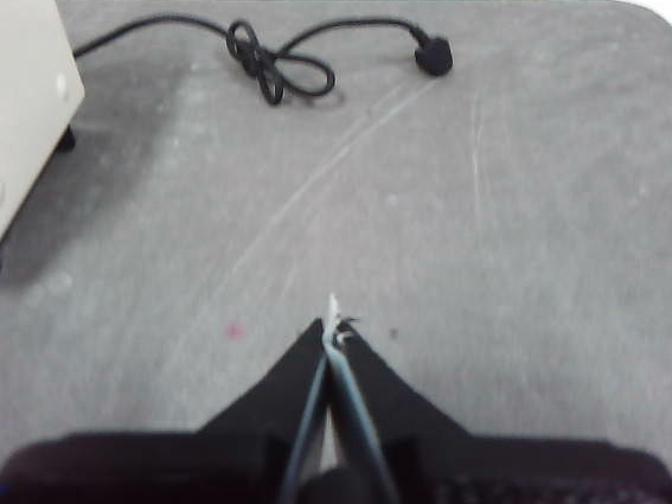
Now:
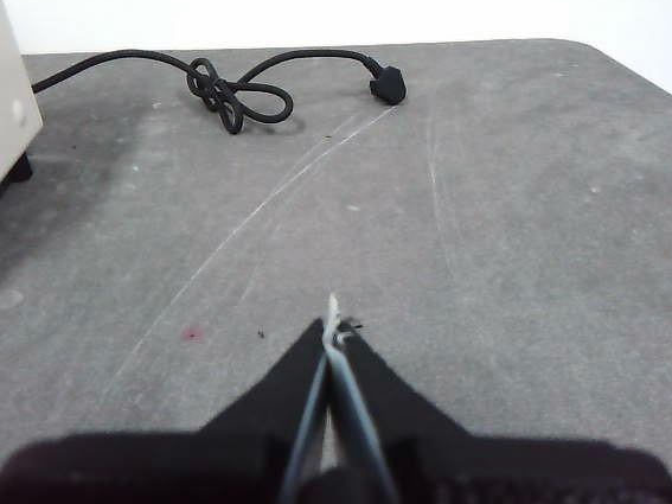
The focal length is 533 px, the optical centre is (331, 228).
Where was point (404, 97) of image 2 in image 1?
[450, 69]
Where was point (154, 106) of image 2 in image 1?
[193, 67]
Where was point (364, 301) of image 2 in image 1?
[400, 304]
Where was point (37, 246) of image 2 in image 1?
[84, 226]
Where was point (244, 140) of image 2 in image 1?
[284, 113]
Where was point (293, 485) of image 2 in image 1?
on the gripper
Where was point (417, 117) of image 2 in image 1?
[463, 93]
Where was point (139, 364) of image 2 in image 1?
[184, 360]
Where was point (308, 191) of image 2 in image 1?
[347, 177]
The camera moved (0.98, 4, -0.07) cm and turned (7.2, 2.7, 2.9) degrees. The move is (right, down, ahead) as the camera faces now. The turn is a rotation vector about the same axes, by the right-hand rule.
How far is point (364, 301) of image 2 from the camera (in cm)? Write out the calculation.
Match in image 1: (400, 304)
Lens distortion: small
With the camera's turn undone = (400, 304) rotated by (-7.2, -2.7, -2.9) degrees = (382, 370)
Parallax in y = 370 - 301 = 69 px
Pixels from centre = 370 - 228 = 142 px
Depth = (focal length * move down - pixels from centre * move ahead) / parallax = (533 * 4 - 142 * (-0.07)) / 69 = (2132 - (-9.94)) / 69 = 2141.94 / 69 = 31.0 cm
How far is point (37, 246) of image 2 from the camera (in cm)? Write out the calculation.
Match in image 1: (84, 226)
Lens distortion: small
With the camera's turn undone = (84, 226) rotated by (-7.2, -2.7, -2.9) degrees = (52, 308)
Parallax in y = 308 - 246 = 62 px
Pixels from centre = 308 - 228 = 80 px
Depth = (focal length * move down - pixels from centre * move ahead) / parallax = (533 * 4 - 80 * (-0.07)) / 62 = (2132 - (-5.6)) / 62 = 2137.6 / 62 = 34.5 cm
